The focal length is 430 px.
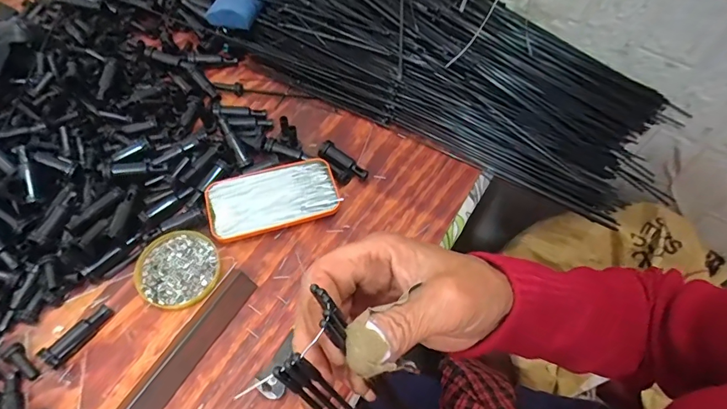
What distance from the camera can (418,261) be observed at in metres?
0.234

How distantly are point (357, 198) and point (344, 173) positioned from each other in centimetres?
3.4

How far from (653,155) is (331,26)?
1.758 ft

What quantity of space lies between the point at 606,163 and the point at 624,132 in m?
0.059

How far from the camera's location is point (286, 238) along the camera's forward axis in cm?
49.1

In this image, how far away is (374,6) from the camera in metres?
0.620

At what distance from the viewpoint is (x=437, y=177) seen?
546mm

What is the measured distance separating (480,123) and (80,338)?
0.515 m

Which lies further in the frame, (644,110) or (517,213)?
(517,213)

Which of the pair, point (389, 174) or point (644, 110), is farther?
point (644, 110)

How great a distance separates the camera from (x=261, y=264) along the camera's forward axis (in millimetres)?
474

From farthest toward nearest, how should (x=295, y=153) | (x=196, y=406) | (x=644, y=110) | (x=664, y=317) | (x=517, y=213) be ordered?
(x=517, y=213) > (x=644, y=110) > (x=295, y=153) > (x=196, y=406) > (x=664, y=317)

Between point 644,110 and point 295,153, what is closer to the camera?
point 295,153

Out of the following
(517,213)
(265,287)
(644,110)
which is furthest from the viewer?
(517,213)

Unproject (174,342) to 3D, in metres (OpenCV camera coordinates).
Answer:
(-0.183, 0.133, 0.421)

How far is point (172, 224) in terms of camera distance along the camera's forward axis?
48.5cm

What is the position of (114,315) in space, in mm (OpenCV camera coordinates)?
(-251, 112, 439)

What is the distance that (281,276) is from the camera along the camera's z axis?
18.36 inches

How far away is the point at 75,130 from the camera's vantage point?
1.728ft

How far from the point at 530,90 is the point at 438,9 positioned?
0.176m

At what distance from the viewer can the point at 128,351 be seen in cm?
42.0

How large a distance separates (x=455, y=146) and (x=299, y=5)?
0.993 feet

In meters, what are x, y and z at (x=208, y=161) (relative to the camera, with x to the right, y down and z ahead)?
(-0.185, -0.051, 0.517)
